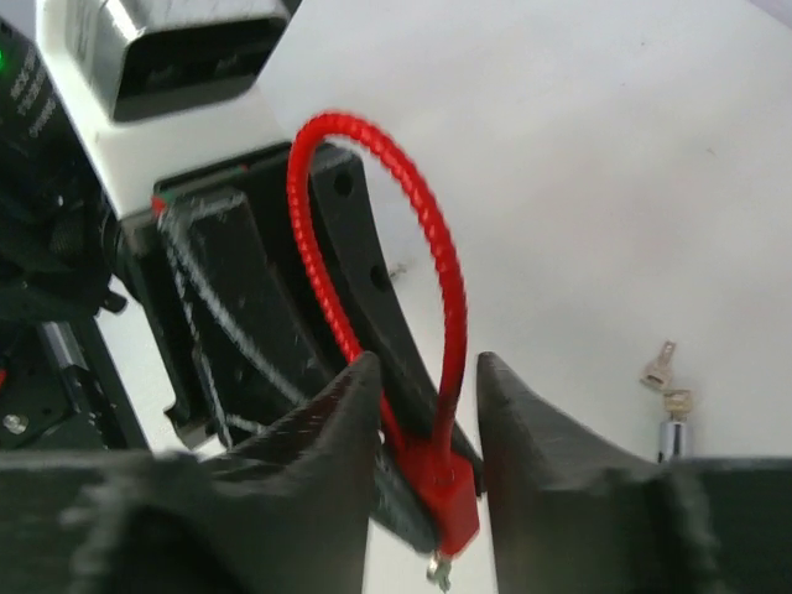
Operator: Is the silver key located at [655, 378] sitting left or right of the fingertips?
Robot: Right
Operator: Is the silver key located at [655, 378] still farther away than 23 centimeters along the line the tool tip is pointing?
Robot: No
